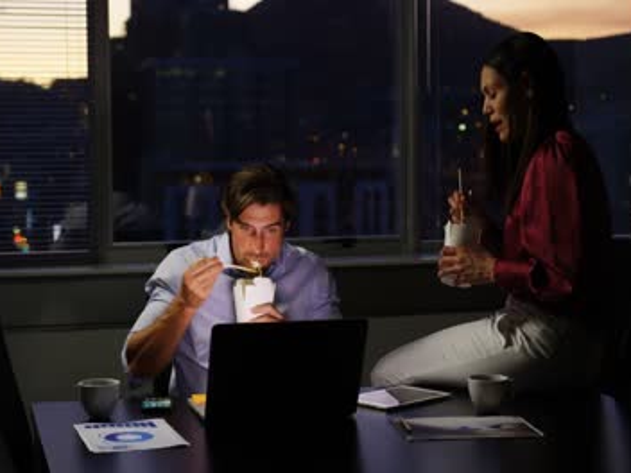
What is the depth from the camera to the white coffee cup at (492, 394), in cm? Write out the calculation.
Edges: (467, 390), (510, 390)
Physical size across the view ≈ 8.3 cm
Apparent size = 510 - 467 = 43 px
Focal length ≈ 1190 px
Depth = focal length * physical size / apparent size = 1190 * 8.3 / 43 = 229.7 cm
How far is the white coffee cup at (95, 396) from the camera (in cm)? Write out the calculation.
Edges: (76, 386), (120, 386)
Physical size across the view ≈ 8.5 cm
Apparent size = 120 - 76 = 44 px
Depth = focal length * physical size / apparent size = 1190 * 8.5 / 44 = 229.9 cm
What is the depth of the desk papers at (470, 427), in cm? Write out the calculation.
Edges: (401, 429), (535, 426)
Physical size across the view ≈ 24.4 cm
Apparent size = sqrt((535 - 401)^2 + (429 - 426)^2) = 134 px
Depth = focal length * physical size / apparent size = 1190 * 24.4 / 134 = 216.7 cm
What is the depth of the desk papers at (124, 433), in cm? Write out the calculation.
Edges: (80, 439), (179, 433)
Physical size across the view ≈ 17.8 cm
Apparent size = sqrt((179 - 80)^2 + (439 - 433)^2) = 99 px
Depth = focal length * physical size / apparent size = 1190 * 17.8 / 99 = 214.0 cm
